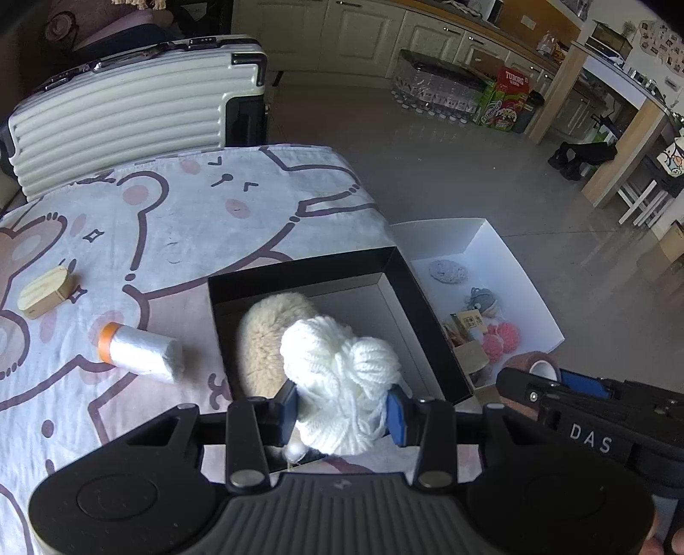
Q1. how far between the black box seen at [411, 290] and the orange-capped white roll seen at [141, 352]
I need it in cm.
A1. 26.9

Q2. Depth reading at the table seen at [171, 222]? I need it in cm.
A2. 37.5

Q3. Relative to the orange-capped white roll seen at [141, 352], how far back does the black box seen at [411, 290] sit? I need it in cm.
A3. 8.2

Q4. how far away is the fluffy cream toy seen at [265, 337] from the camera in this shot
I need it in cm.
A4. 24.4

